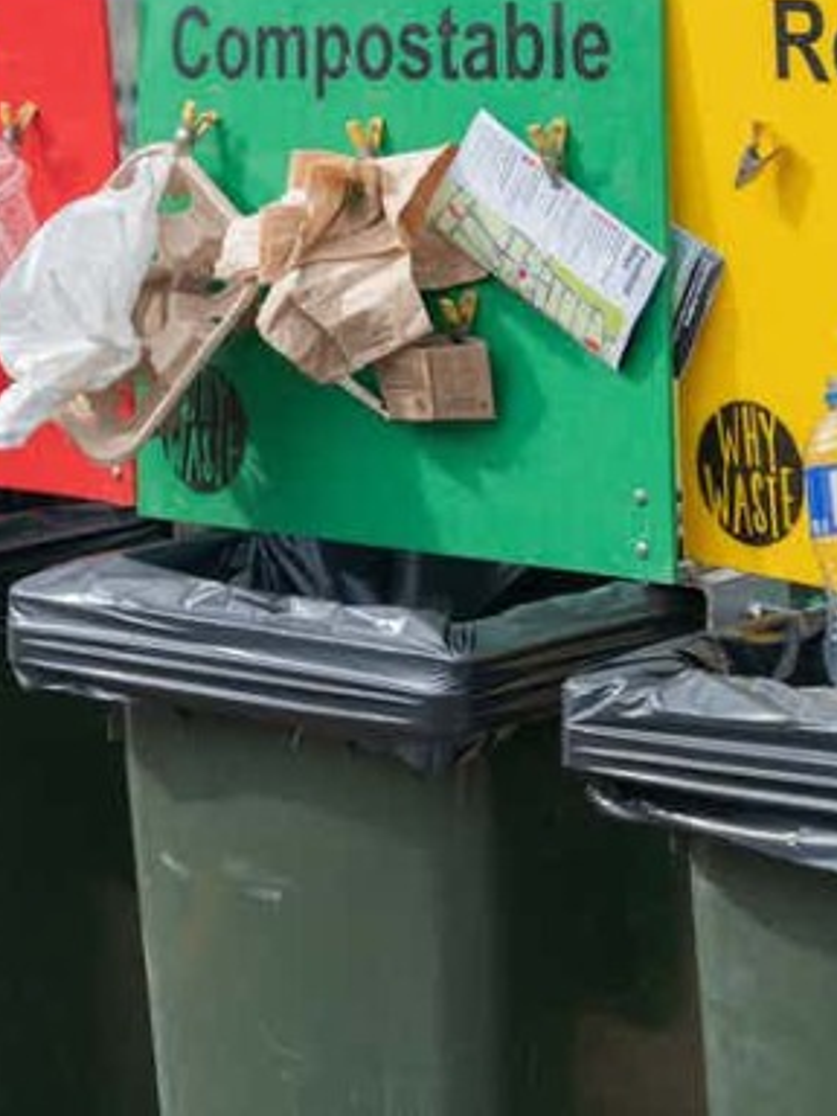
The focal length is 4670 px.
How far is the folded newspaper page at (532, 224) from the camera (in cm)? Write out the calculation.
Edges: (451, 160), (643, 315)
Physical size ≈ 27.3 cm
Size in the image = √((643 - 451)² + (315 - 160)²) = 247 px
Distance = focal length × physical size / size in the image = 4670 × 27.3 / 247 = 516.2 cm
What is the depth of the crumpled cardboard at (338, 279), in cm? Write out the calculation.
Edges: (224, 264), (478, 265)
Physical size ≈ 29.1 cm
Size in the image = √((478 - 224)² + (265 - 264)²) = 254 px
Distance = focal length × physical size / size in the image = 4670 × 29.1 / 254 = 535.0 cm
